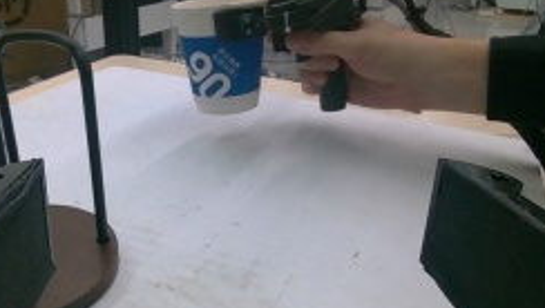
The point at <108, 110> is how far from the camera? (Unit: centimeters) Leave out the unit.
50.0
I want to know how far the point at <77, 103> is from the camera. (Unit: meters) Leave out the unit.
0.512
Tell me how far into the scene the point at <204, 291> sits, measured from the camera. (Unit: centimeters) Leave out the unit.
26.7
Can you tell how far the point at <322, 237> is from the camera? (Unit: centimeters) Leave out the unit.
32.7
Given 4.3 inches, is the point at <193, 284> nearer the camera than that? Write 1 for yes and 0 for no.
0
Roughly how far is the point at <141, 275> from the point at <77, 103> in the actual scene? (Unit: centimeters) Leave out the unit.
30.4
